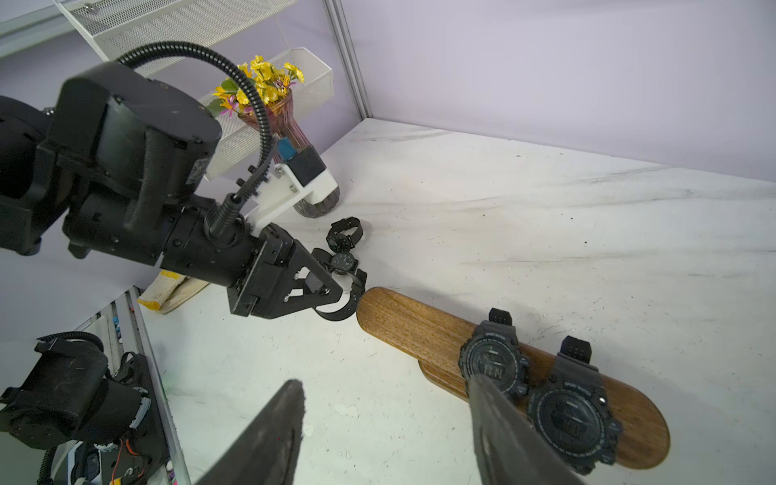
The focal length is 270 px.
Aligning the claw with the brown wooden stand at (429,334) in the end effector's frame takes 1.7 in right and 4.2 in down.
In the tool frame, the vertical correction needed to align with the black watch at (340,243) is 5.1 in down.
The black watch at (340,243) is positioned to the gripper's left.
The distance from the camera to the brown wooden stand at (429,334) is 10.2 in.
